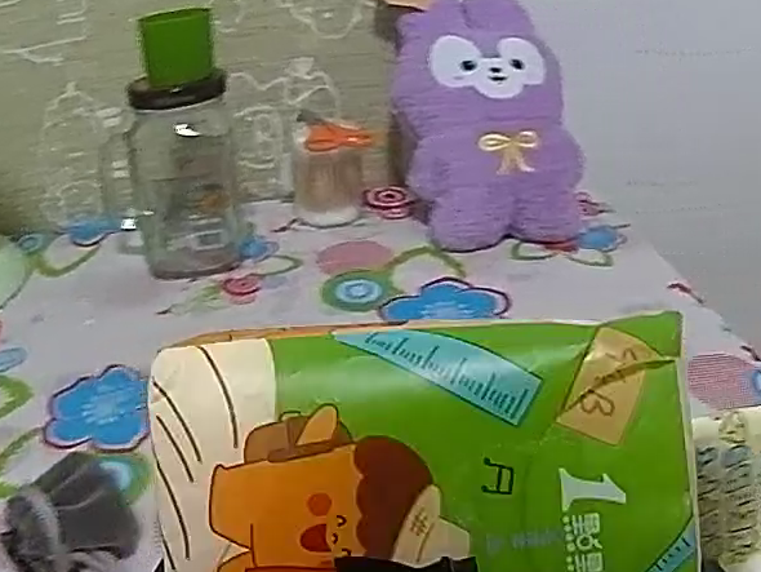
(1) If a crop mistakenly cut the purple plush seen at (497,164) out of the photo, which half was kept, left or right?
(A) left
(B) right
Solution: (A) left
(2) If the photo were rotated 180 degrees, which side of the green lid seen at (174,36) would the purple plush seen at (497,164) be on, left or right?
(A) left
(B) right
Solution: (A) left
